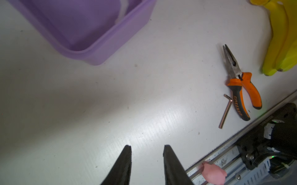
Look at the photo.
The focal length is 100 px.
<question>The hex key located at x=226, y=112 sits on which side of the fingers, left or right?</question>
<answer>right</answer>
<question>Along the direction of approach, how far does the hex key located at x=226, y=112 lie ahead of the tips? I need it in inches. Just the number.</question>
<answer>4.9</answer>
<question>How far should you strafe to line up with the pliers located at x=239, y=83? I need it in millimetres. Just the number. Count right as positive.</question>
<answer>193</answer>
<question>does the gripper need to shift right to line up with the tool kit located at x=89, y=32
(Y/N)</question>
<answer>N</answer>
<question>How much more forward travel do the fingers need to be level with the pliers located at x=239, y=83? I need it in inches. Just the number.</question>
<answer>5.4</answer>
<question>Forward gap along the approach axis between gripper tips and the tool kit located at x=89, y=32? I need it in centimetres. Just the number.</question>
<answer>13.5</answer>
